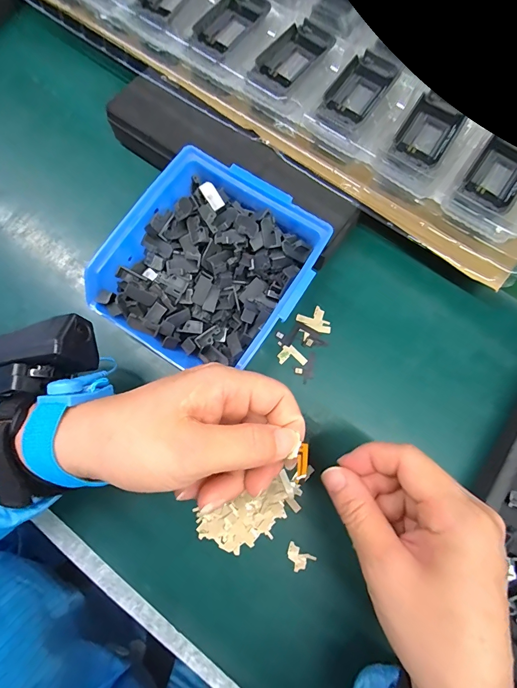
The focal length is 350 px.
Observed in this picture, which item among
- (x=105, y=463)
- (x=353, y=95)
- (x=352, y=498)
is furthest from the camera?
(x=353, y=95)

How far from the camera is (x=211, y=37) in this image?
284mm

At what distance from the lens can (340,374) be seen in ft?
0.911

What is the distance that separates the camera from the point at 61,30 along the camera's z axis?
32.0cm

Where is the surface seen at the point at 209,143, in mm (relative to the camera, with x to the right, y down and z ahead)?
(-41, -167, 294)

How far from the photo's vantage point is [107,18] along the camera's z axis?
28.5 cm

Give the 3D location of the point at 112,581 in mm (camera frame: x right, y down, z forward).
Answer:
(-101, 166, 246)

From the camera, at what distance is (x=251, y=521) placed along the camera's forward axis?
252mm

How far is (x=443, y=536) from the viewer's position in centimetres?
15.6

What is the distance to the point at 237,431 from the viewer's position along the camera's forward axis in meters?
0.164

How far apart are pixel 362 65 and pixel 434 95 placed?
0.198ft

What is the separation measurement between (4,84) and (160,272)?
0.262m

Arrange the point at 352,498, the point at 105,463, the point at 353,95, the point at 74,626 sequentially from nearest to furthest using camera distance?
1. the point at 105,463
2. the point at 352,498
3. the point at 74,626
4. the point at 353,95

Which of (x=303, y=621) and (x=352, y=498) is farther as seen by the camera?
(x=303, y=621)

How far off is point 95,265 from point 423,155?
0.244m

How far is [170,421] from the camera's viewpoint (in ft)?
0.521

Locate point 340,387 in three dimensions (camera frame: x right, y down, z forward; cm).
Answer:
(6.4, 3.4, 27.6)

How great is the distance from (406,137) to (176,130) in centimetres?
18.0

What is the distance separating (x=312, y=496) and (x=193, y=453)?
14.1 cm

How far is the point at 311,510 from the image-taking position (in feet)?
0.842

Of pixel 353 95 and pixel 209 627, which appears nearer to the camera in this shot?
pixel 209 627

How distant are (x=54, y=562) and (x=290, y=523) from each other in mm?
242
